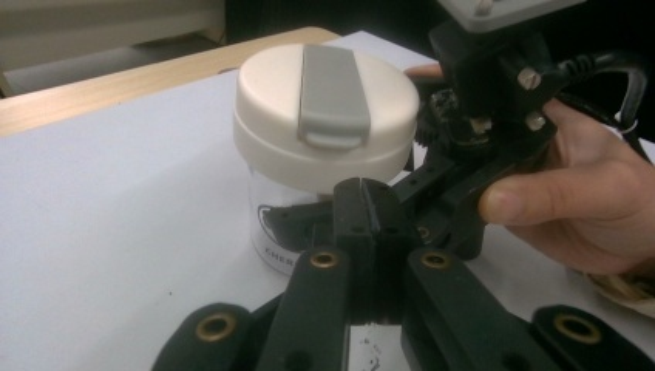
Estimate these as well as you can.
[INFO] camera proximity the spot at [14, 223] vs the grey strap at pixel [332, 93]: the grey strap at pixel [332, 93]
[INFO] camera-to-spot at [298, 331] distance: 5.2 cm
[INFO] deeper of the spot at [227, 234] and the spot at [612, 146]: the spot at [227, 234]
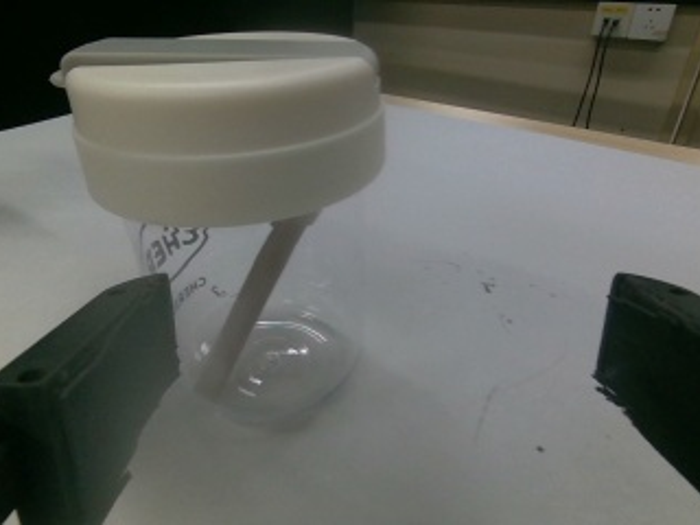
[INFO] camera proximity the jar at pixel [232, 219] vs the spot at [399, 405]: the jar at pixel [232, 219]
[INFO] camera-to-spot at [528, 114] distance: 141.2 cm
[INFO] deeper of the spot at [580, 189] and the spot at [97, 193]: the spot at [580, 189]
